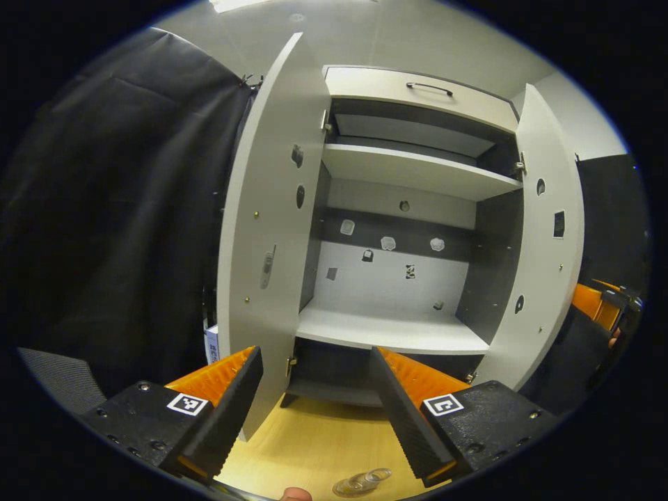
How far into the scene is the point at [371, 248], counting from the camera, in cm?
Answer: 66.8cm.
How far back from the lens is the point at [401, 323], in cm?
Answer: 54.6cm.
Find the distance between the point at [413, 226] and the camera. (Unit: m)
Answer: 0.649m.
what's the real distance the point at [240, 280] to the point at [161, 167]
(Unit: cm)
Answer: 56.7cm.
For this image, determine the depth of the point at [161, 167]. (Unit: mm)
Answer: 453mm.
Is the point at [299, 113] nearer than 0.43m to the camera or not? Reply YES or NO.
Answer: YES.
